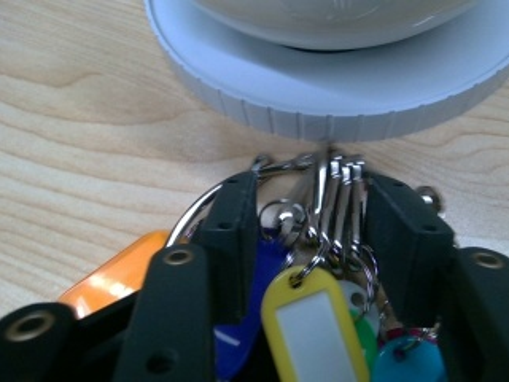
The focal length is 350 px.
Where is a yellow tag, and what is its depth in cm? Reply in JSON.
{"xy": [309, 328], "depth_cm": 8.5}
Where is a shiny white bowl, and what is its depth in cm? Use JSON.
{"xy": [304, 24], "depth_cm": 8.7}
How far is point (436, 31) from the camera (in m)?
0.126
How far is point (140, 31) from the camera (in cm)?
15.8
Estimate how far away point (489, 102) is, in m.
0.128
